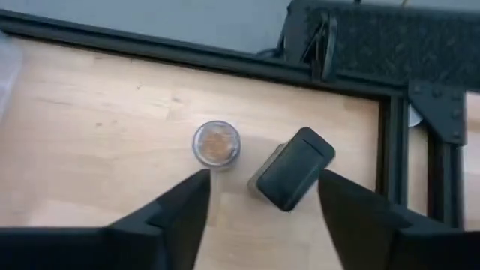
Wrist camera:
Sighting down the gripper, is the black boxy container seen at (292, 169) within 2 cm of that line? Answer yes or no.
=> No.
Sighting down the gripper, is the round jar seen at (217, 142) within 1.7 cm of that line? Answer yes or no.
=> No.
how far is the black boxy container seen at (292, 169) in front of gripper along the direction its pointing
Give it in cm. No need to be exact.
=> Around 5 cm.
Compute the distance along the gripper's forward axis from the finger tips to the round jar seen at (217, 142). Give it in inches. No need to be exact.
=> Around 3 in.
